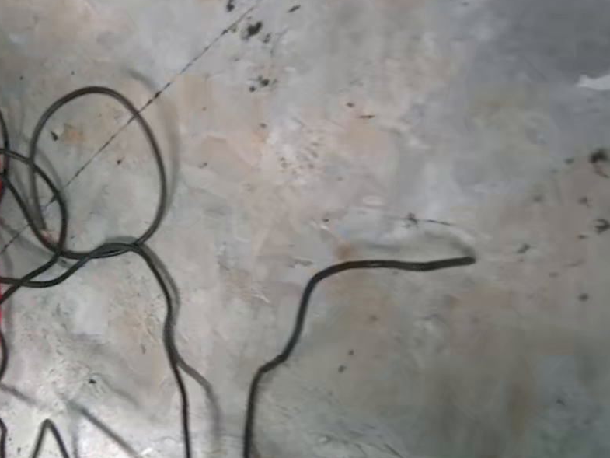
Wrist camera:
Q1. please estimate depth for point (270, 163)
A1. 14.9 cm from the camera.

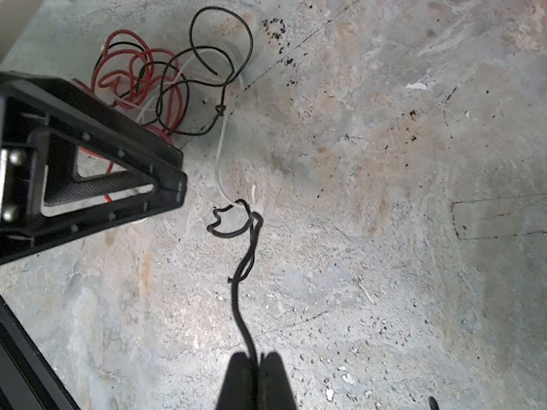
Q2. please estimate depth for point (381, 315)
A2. 23.0 cm from the camera.

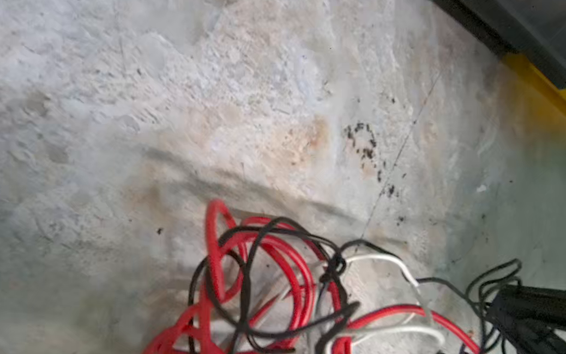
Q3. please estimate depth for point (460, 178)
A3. 23.1 cm from the camera.

